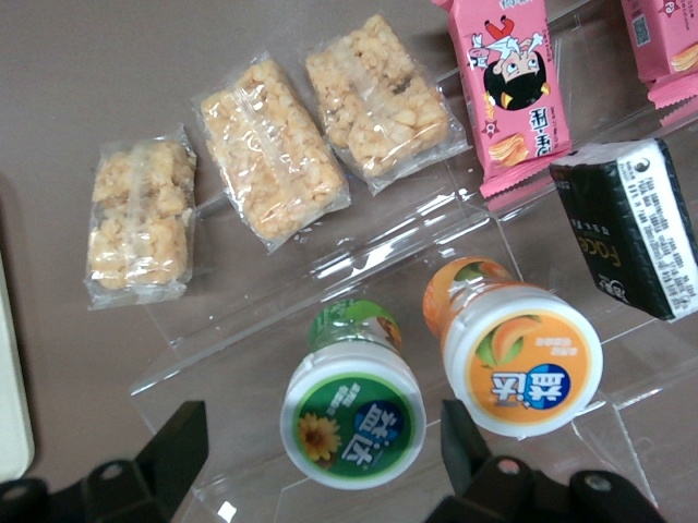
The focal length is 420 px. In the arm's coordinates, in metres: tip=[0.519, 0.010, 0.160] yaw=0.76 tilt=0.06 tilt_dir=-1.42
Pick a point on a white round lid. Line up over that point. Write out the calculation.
White round lid: pixel (351, 422)
Spot straight below the gripper: (327, 406)
Gap right in the image: about 0.009 m
Gap up in the image: about -0.005 m
Image right, in the arm's axes = (cos(yaw), sin(yaw)) = (cos(0.76), sin(0.76)) = (0.725, 0.689)
Image up, in the arm's axes = (-sin(yaw), cos(yaw)) = (-0.689, 0.725)
Move = gap right * image right + gap up * image up = 0.009 * (0.725, 0.689) + (-0.005) * (-0.689, 0.725) = (0.010, 0.003) m
New position = tip + move = (0.519, 0.010) + (0.010, 0.003) = (0.529, 0.013) m
Distance to move = sqrt(0.010^2 + 0.003^2) = 0.010 m
Lined up before moving (within 0.02 m)? 0.010 < 0.02, so yes
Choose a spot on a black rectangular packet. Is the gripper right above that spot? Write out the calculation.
Black rectangular packet: pixel (635, 229)
Spot straight below the gripper: (327, 406)
Gap right in the image: about 0.122 m
Gap up in the image: about 0.062 m
Image right, in the arm's axes = (cos(yaw), sin(yaw)) = (cos(0.76), sin(0.76)) = (0.725, 0.689)
Image up, in the arm's axes = (-sin(yaw), cos(yaw)) = (-0.689, 0.725)
Move = gap right * image right + gap up * image up = 0.122 * (0.725, 0.689) + 0.062 * (-0.689, 0.725) = (0.046, 0.129) m
New position = tip + move = (0.519, 0.010) + (0.046, 0.129) = (0.565, 0.139) m
Distance to move = sqrt(0.046^2 + 0.129^2) = 0.137 m
Lined up (within 0.02 m)? 0.137 >= 0.02, so no
